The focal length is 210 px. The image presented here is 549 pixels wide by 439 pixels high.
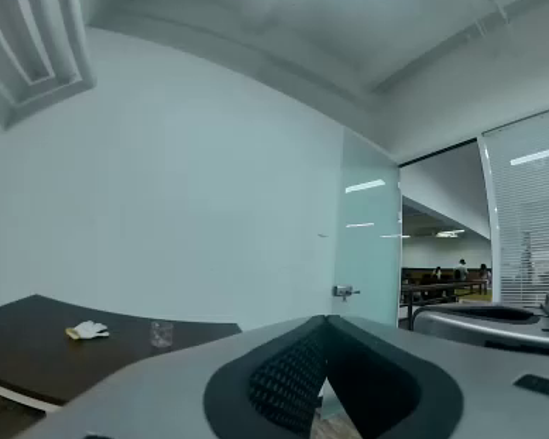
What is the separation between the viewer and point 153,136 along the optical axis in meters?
1.325

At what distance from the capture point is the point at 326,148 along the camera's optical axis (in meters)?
1.935

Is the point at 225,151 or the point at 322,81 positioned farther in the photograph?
the point at 322,81

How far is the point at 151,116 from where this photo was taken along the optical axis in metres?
1.328

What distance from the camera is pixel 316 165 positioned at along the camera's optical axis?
73.14 inches

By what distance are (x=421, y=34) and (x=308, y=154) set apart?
2.140m

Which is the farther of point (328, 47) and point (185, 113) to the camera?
point (328, 47)

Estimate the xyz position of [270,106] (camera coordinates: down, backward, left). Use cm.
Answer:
(-96.4, -172.9, 6.5)

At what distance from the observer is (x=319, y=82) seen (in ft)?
7.505

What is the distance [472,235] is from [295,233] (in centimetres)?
503.3

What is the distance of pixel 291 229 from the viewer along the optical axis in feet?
5.481

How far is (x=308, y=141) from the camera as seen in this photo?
6.070 ft

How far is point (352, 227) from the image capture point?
1784 millimetres

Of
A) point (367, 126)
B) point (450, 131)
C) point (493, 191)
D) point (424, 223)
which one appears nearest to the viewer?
point (493, 191)

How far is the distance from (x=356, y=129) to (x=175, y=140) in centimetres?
213.9

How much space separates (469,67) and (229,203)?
9.624ft

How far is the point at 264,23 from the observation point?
6.410ft

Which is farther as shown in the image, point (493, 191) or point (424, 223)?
point (424, 223)

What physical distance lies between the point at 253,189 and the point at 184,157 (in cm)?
52.2

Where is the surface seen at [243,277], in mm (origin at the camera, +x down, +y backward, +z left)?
(393, -1466, 218)

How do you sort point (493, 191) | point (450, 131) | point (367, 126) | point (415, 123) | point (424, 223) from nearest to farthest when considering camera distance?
point (493, 191) < point (450, 131) < point (415, 123) < point (367, 126) < point (424, 223)

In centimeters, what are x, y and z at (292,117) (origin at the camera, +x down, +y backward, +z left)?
(-91.3, -181.5, -13.9)

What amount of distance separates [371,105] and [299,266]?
255.5cm
